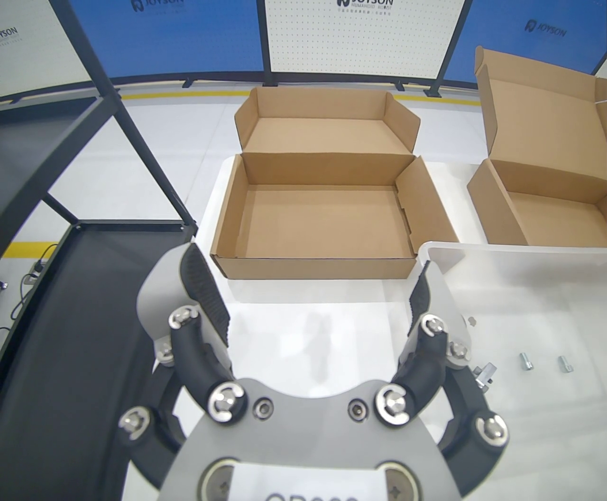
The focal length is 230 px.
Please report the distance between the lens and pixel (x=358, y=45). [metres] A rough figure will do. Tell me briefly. The depth of pixel (x=358, y=45) is 1.48 metres.
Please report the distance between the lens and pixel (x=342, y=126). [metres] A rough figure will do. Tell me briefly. The depth of pixel (x=342, y=126) is 0.49 metres.
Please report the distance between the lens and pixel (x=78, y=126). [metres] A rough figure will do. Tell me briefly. The depth of pixel (x=78, y=126) is 0.29 metres.
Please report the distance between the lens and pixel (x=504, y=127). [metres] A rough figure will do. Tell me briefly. The depth of pixel (x=504, y=127) is 0.41 metres.
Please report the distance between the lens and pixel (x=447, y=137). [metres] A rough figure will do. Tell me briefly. The depth of pixel (x=447, y=137) is 1.48 metres.
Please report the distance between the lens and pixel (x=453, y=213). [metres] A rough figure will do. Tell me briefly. The depth of pixel (x=453, y=213) is 0.41 metres.
